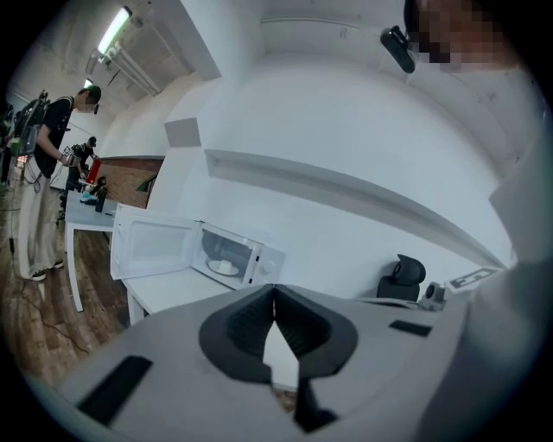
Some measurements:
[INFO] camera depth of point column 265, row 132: 28.4 inches
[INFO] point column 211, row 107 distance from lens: 27.0 inches
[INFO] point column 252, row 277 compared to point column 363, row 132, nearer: point column 252, row 277
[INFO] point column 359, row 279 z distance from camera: 27.7 inches
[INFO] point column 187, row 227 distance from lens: 19.3 inches
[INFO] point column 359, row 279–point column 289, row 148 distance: 35.6 inches
